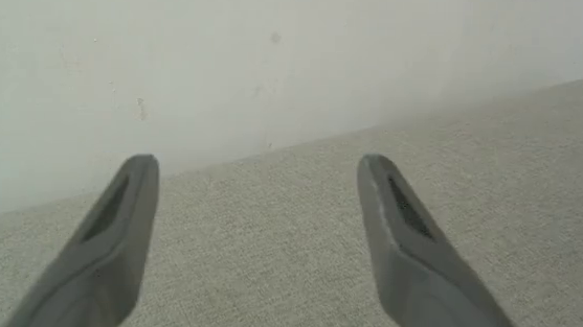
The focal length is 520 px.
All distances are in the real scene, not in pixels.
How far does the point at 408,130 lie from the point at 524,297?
18.3 centimetres

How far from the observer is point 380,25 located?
0.502m

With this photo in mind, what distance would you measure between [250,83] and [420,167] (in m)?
0.189

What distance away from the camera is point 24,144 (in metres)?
0.404

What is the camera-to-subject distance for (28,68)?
374mm

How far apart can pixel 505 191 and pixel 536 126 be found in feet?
0.377

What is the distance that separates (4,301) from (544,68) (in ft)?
2.097

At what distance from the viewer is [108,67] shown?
401 mm

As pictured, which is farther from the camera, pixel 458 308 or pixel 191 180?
pixel 191 180

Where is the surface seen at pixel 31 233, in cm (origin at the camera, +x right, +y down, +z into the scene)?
(-14.8, 4.0, 29.5)

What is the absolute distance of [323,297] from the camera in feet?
0.791

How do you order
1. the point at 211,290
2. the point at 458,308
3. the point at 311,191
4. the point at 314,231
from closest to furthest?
the point at 458,308
the point at 211,290
the point at 314,231
the point at 311,191

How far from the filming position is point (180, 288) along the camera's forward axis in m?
0.247

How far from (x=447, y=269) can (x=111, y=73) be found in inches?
14.94

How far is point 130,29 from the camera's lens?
15.45 inches

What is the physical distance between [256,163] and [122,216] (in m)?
0.272

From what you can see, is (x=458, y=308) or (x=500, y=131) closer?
(x=458, y=308)

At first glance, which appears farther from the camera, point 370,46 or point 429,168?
point 370,46

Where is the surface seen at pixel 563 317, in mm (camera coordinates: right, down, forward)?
(116, 65, 232)

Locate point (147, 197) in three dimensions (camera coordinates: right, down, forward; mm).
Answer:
(-26, 6, 94)

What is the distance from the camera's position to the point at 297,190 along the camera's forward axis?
1.064ft

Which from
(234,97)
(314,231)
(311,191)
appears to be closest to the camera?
(314,231)

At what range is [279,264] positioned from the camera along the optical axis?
261 mm
